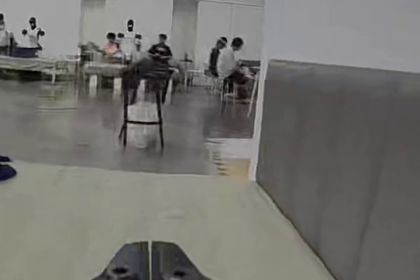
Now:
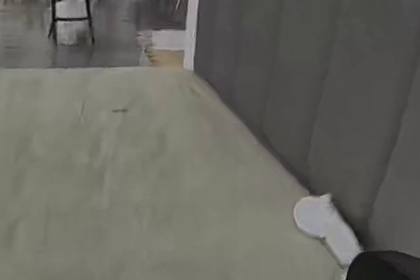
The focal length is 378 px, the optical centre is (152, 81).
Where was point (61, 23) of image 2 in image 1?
[132, 125]
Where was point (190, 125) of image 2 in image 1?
[245, 234]
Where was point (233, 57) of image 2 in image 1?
[292, 169]
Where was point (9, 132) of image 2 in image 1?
[68, 225]
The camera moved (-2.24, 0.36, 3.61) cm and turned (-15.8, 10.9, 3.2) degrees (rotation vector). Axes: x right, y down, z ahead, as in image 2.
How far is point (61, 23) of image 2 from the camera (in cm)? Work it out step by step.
Match in image 1: (132, 125)
Lens distortion: small
With the camera's turn undone = (132, 125) rotated by (15.8, -10.9, -3.2) degrees = (57, 23)
Shift in x = 57 - 61 = -4 px, too small to triangulate
Depth ≈ 313.9 cm
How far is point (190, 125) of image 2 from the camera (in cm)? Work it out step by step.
Match in image 1: (245, 234)
Lens distortion: too large to triangulate
Depth ≈ 80.7 cm
